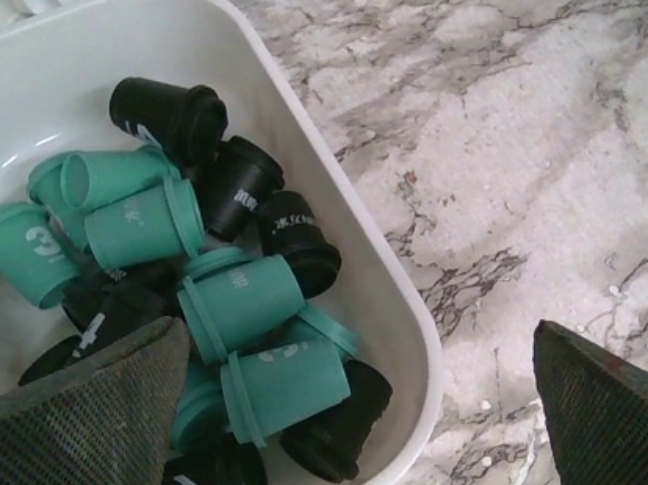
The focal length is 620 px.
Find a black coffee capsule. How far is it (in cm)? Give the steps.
Location: (327, 440)
Endpoints: (307, 468), (387, 380)
Apparent size = √((387 − 307)² + (468 − 380)²) = 119 px
True size ≈ 4.7 cm
Distance from the camera = focal length × true size ÷ apparent size = 620 × 4.7 ÷ 119 = 24.5 cm
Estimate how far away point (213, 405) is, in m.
0.23
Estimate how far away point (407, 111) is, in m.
0.33
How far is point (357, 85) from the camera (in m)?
0.34
